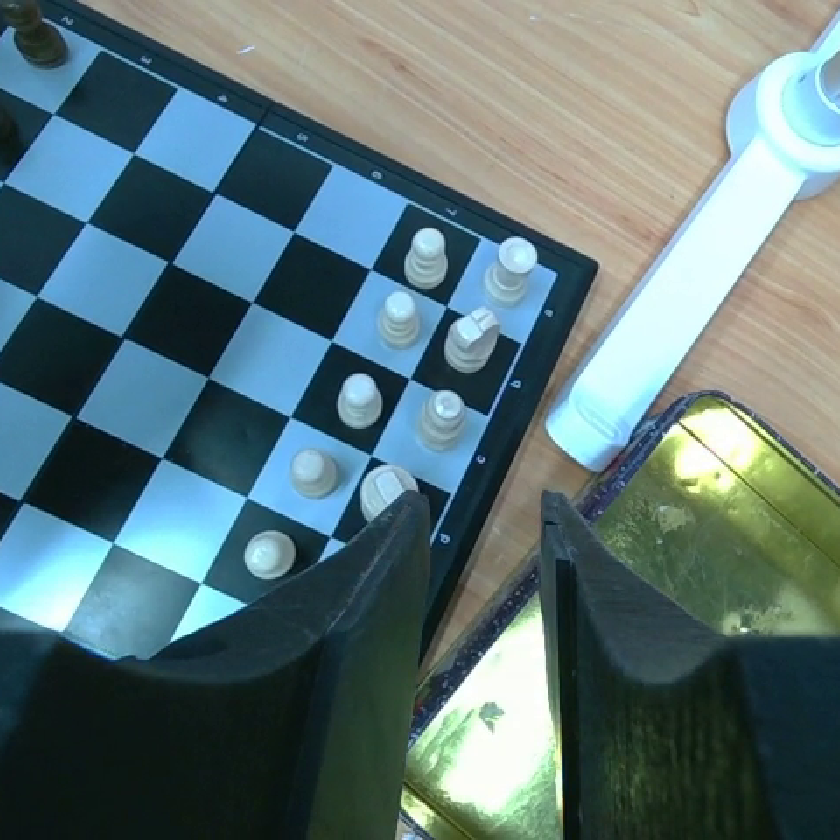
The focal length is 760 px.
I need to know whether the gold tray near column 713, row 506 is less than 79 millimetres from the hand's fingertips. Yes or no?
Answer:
no
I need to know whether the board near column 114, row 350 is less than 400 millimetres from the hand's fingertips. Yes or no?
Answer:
yes
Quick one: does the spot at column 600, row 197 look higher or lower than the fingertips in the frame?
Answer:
higher
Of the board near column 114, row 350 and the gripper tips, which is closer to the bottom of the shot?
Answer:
the gripper tips
